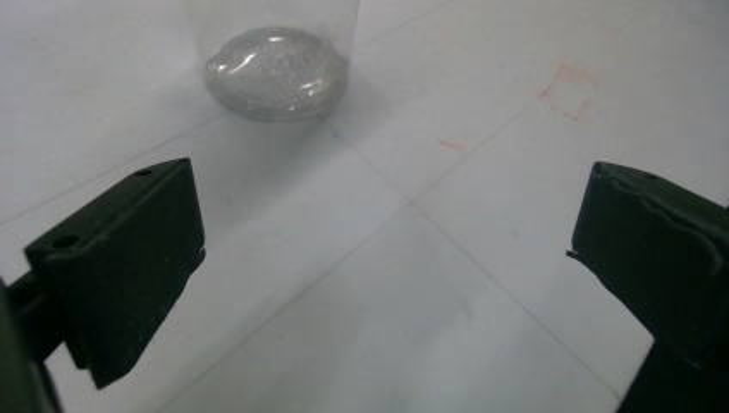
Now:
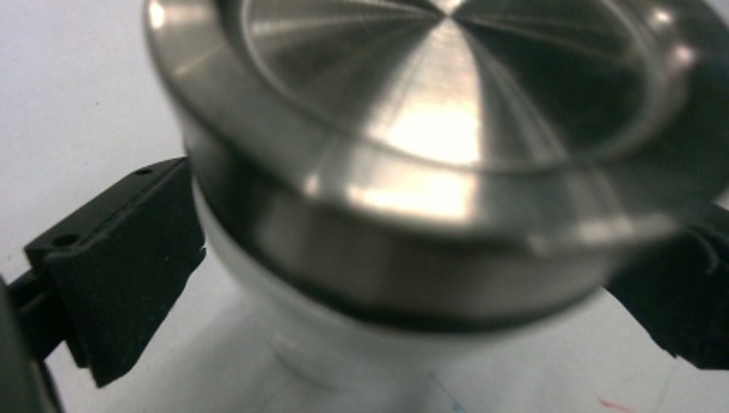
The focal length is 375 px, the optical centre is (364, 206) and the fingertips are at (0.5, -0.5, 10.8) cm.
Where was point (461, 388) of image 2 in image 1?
[341, 126]
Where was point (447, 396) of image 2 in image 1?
[330, 129]
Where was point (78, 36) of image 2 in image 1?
out of view
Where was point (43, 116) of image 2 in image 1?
out of view
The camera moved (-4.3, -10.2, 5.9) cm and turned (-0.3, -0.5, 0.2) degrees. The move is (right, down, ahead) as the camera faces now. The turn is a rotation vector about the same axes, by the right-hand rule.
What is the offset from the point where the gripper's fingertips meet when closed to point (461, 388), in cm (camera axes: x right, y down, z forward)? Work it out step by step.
Match in image 1: (341, 126)
Lens distortion: small
Without the rotation = (341, 126) rotated by (0.3, 0.5, -0.2) degrees = (344, 124)
Parallax in y = 124 - 388 = -264 px
Pixels from centre = 124 - 206 = -82 px
Depth = (focal length × move down - pixels from centre × move ahead) / parallax = (375 × (-10.2) - (-82) × 5.9) / (-264) = (-3825 - (-483.8)) / (-264) = -3341.2 / (-264) = 12.7 cm
Right of the camera = (x - centre x) × depth / focal length = (461 - 364) × 12.7 / 375 = 3.3 cm
Down from the camera = (y - centre y) × depth / focal length = (388 - 206) × 12.7 / 375 = 6.2 cm
Offset = (right, down, depth) - fingertips = (3.3, 6.2, 12.7) - (0.5, -0.5, 10.8) = (2.8, 6.7, 1.9) cm
Between the fingers? no
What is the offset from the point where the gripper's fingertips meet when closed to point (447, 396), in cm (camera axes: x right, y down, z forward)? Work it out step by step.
Match in image 1: (330, 129)
Lens distortion: small
Without the rotation = (330, 129) rotated by (0.3, 0.5, -0.2) degrees = (333, 127)
Parallax in y = 127 - 396 = -269 px
Pixels from centre = 127 - 206 = -79 px
Depth = (focal length × move down - pixels from centre × move ahead) / parallax = (375 × (-10.2) - (-79) × 5.9) / (-269) = (-3825 - (-466.1)) / (-269) = -3358.9 / (-269) = 12.5 cm
Right of the camera = (x - centre x) × depth / focal length = (447 - 364) × 12.5 / 375 = 2.8 cm
Down from the camera = (y - centre y) × depth / focal length = (396 - 206) × 12.5 / 375 = 6.3 cm
Offset = (right, down, depth) - fingertips = (2.8, 6.3, 12.5) - (0.5, -0.5, 10.8) = (2.3, 6.8, 1.7) cm
Between the fingers? no
